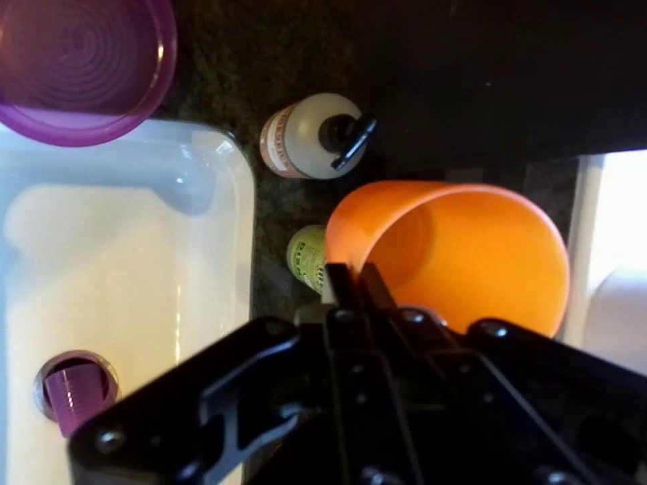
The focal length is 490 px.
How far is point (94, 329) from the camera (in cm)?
70.3
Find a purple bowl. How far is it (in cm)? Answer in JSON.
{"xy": [66, 61], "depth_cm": 44.5}
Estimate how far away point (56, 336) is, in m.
0.693
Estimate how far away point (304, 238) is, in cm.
48.2
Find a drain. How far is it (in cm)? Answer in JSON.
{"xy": [75, 358], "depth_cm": 70.1}
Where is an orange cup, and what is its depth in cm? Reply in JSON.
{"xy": [459, 241], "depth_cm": 21.7}
